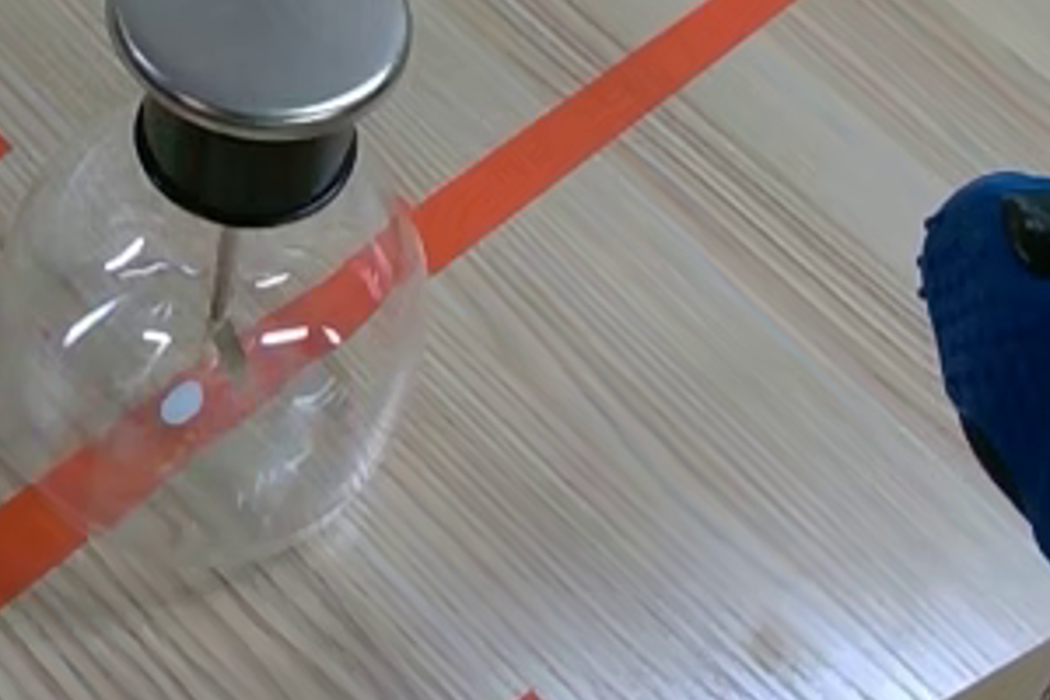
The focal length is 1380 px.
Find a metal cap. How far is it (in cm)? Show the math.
Location: (257, 12)
Edges: (106, 17), (407, 17)
Apparent size = 407 − 106 = 301 px
Physical size ≈ 4.8 cm
Distance = focal length × physical size / apparent size = 1380 × 4.8 / 301 = 22.0 cm
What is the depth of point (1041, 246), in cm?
9.8
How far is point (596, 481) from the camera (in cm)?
36.0
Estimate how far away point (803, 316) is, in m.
0.408
